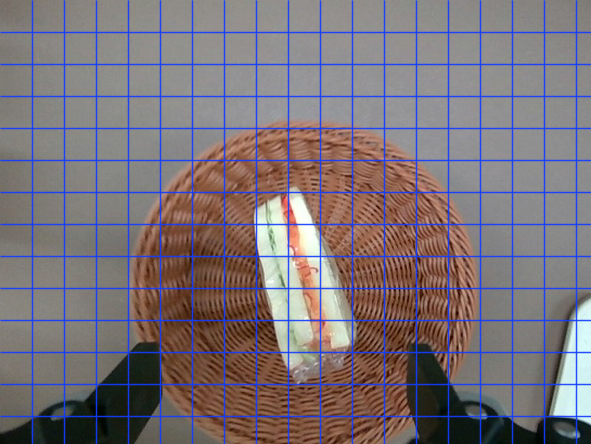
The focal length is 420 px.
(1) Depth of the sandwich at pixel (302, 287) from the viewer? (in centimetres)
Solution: 30.9
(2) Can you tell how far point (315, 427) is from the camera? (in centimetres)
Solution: 38.3
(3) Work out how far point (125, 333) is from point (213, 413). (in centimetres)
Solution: 11.7
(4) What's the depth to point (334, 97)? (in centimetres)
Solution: 39.2
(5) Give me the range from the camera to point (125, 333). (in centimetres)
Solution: 41.8
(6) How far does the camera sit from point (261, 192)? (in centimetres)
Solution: 39.3
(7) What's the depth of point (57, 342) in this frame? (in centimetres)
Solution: 42.1
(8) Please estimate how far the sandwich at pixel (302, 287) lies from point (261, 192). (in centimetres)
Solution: 11.8
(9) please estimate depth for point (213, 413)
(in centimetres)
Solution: 37.5
